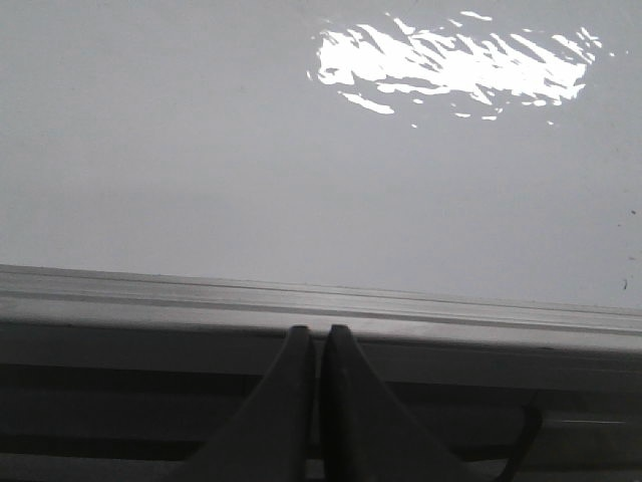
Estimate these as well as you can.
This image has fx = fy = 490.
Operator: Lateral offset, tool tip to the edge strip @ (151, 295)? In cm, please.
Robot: Left by 5.7 cm
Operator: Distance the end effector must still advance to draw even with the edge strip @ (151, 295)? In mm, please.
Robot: Roughly 55 mm
